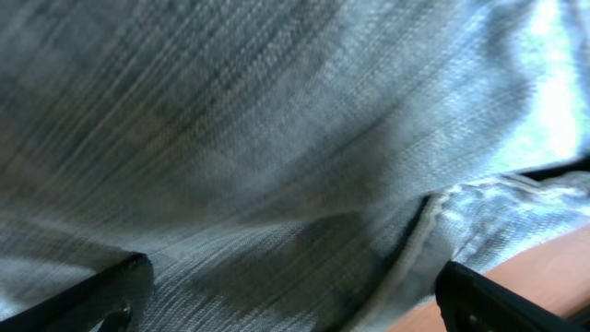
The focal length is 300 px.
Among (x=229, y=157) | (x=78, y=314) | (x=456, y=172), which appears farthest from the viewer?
(x=456, y=172)

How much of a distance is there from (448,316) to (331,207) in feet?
0.158

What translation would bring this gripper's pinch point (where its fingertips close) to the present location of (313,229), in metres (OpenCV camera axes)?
(0.008, -0.011, 0.015)

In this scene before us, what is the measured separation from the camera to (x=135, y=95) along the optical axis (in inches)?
2.97

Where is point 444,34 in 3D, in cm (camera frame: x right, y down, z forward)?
(4.3, -3.9, 8.6)

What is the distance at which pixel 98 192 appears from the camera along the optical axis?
82 millimetres

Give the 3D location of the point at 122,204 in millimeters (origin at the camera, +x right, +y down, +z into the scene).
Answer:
(-49, 11, 85)

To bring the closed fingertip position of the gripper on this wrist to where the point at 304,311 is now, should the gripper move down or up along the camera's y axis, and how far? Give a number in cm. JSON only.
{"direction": "down", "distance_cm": 2.3}

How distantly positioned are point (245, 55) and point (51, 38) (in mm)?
44

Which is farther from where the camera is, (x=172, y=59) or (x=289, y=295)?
(x=289, y=295)

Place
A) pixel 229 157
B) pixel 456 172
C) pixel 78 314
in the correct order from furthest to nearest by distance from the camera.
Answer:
1. pixel 456 172
2. pixel 229 157
3. pixel 78 314

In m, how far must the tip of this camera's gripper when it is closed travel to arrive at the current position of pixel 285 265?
0.015

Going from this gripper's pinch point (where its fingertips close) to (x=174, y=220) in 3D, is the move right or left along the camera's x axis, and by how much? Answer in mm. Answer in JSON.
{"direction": "left", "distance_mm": 36}

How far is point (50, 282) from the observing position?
88mm

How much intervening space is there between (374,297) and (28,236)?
12.1 cm

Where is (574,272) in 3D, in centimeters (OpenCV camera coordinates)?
(16.2, 6.1, 17.2)

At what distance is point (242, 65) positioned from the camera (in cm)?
7.8

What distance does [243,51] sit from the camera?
0.252 ft

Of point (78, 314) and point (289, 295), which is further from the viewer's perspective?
point (289, 295)

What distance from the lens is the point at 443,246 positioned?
0.394 feet

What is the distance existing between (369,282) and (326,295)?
0.061 feet

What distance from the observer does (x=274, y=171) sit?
9.1 cm

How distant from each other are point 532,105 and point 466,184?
0.112ft

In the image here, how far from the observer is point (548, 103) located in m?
0.103

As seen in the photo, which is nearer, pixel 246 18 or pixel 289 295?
pixel 246 18

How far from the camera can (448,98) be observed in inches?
3.75
